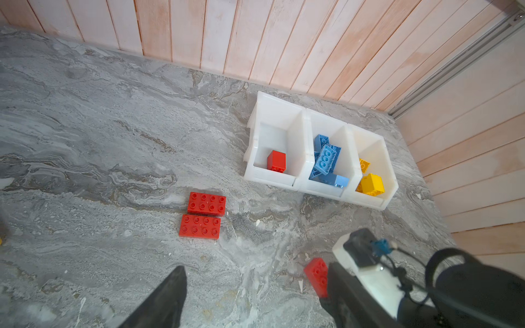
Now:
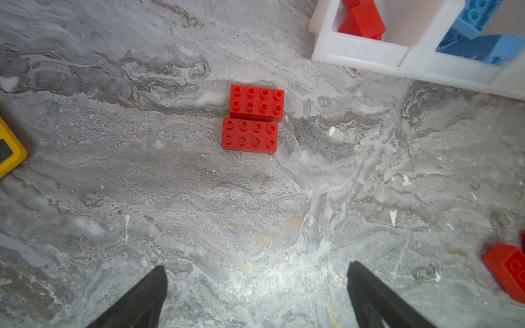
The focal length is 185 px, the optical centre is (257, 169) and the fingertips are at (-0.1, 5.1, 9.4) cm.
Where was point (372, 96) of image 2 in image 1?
[282, 200]
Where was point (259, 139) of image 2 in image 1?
[207, 229]
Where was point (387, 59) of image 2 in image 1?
[285, 182]
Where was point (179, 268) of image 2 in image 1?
out of view
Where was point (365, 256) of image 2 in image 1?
[284, 320]
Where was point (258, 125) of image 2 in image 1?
[207, 219]
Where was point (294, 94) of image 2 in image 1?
[233, 197]
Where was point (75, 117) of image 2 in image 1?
[57, 211]
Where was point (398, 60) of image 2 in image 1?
[291, 182]
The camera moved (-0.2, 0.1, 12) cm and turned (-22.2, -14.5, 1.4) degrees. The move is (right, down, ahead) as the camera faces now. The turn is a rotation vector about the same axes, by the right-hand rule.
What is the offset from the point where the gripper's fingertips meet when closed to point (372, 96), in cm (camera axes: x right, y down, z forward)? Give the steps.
In image 1: (282, 200)
Lens distortion: small
Corrected for the turn = (282, 200) rotated by (22.2, 14.5, -1.4) degrees = (334, 125)
Disparity in x = 334 - 372 = -38 px
Pixels from centre = 334 - 257 = 77 px
Depth = (focal length * move right - pixels from centre * move ahead) / disparity = (185 * (-0.2) - 77 * 12) / (-38) = (-37 - 924) / (-38) = -961 / (-38) = 25.3 cm
Right of the camera ≈ 15.8 cm
Down from the camera ≈ -9.3 cm
From the fingertips = (right, down, depth) - fingertips = (15.8, -9.3, 25.3) - (-0.1, 5.1, 9.4) = (15.9, -14.4, 15.9) cm
If I closed now, would that point be between the fingertips? no
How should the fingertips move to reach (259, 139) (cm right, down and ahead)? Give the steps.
In image 1: (207, 229)
Lens distortion: small, but non-square pixels can throw off triangulation
Depth ≈ 20.9 cm
Right of the camera ≈ 0.2 cm
Down from the camera ≈ -3.1 cm
From the fingertips = (right, down, depth) - fingertips = (0.2, -3.1, 20.9) - (-0.1, 5.1, 9.4) = (0.3, -8.2, 11.5) cm
If I closed now, would that point be between the fingertips? no
